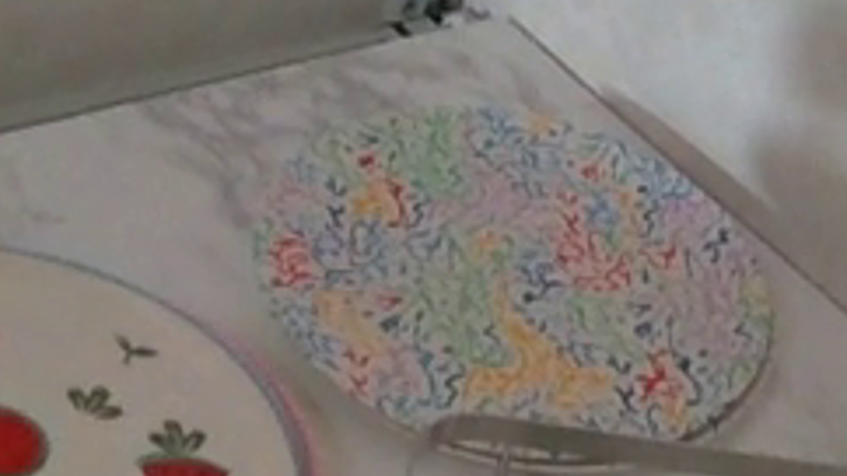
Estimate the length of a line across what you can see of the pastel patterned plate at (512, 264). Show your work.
Actual span ≈ 25.2 cm
Edges: (259, 260), (766, 282)
Apparent span = √((766 - 259)² + (282 - 260)²) = 507 px
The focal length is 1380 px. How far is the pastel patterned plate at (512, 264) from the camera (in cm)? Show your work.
Depth = focal length × actual span / apparent span = 1380 × 25.2 / 507 = 68.6 cm
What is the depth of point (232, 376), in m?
0.561
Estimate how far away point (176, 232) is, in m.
0.687
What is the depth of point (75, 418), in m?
0.519
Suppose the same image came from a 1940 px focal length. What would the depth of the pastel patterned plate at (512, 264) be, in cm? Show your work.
Depth = focal length × actual span / apparent span = 1940 × 25.2 / 507 = 96.4 cm
